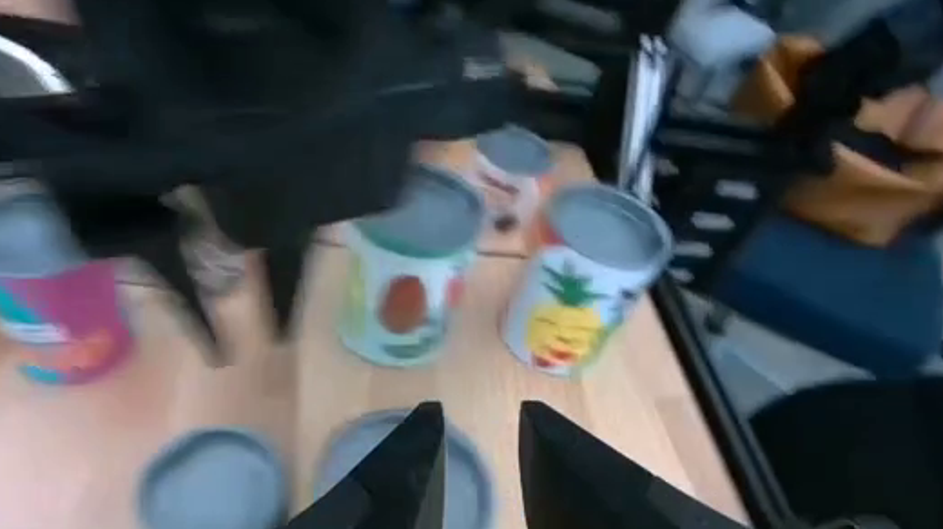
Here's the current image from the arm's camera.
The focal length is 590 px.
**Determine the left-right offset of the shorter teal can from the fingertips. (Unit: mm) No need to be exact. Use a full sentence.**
The off-center distance of the shorter teal can from the gripper centerline is 16 mm left.

